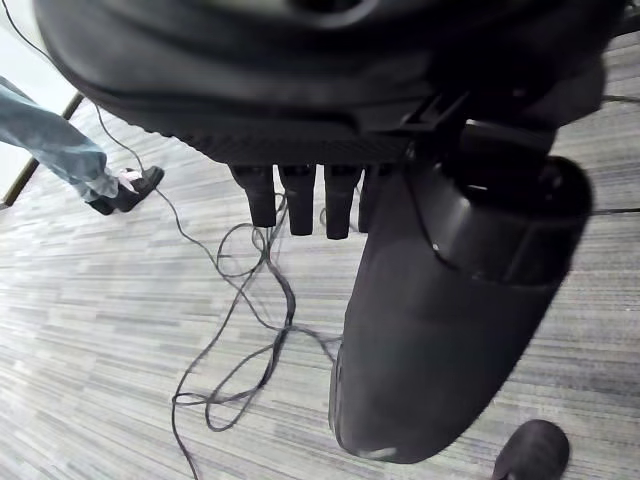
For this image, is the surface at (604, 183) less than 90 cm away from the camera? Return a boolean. True
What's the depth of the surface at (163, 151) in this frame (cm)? 147.2
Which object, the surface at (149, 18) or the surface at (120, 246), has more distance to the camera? surface at (120, 246)
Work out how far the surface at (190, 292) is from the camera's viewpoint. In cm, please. 93.8
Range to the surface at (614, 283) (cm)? 49.3
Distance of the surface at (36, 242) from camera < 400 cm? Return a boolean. True
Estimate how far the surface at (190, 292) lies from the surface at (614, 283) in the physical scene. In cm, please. 101.1
